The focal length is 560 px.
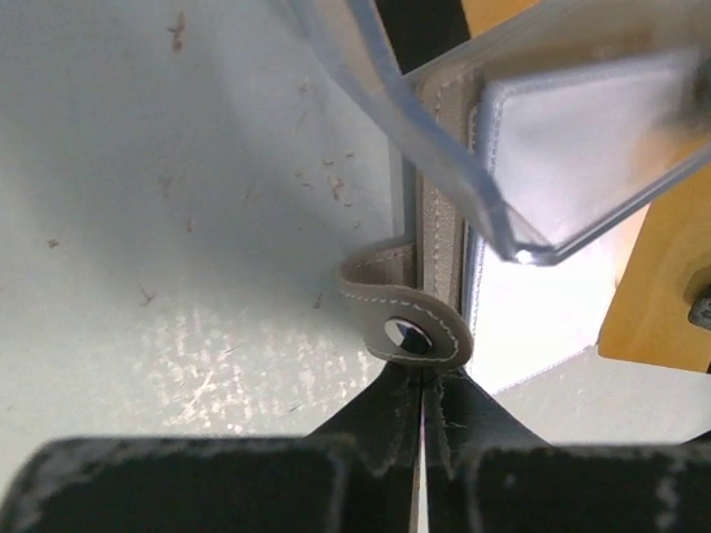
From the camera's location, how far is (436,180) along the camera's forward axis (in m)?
0.12

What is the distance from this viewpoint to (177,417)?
13.6 centimetres

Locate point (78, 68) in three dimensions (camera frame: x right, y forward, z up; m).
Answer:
(-0.041, 0.090, 0.030)

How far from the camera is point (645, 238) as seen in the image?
0.471 ft

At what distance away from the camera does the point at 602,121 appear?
11.7cm

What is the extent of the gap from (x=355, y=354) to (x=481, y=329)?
3.4cm

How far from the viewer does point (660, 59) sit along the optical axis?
117 mm

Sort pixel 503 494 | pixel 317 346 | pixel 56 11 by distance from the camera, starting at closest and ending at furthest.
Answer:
pixel 503 494 → pixel 56 11 → pixel 317 346

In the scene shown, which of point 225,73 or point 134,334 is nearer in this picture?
point 225,73

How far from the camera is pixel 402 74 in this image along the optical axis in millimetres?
103

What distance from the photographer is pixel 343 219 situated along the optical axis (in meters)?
0.12

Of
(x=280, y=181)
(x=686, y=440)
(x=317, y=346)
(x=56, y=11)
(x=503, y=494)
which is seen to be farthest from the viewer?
(x=686, y=440)

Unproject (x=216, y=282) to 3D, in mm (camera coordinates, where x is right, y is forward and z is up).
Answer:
(-28, 119, -3)

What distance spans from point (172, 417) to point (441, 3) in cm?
10.6

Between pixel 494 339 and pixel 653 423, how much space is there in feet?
0.46

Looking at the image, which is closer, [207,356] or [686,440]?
[207,356]

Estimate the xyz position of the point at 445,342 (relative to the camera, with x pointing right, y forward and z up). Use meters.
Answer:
(0.020, 0.123, -0.017)

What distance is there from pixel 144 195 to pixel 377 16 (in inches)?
2.02

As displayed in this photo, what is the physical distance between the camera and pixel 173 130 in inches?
3.91

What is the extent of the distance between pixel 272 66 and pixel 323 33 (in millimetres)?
10

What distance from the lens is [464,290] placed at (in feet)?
0.44

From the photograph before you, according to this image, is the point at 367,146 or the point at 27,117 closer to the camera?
the point at 27,117

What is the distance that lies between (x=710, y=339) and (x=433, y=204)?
0.10 m
